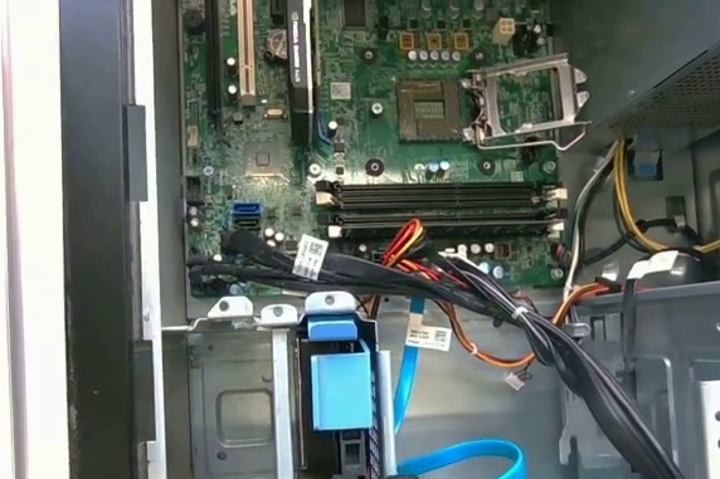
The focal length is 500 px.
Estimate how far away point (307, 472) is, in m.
0.176
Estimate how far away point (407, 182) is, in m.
0.323
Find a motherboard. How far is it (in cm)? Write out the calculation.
Position in the image: (334, 112)
Edge pixels: (184, 148), (538, 142)
Apparent size = √((538 − 184)² + (148 − 142)²) = 354 px
Real size ≈ 22.3 cm
Depth = focal length × real size ÷ apparent size = 500 × 22.3 ÷ 354 = 31.5 cm
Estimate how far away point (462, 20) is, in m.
0.330
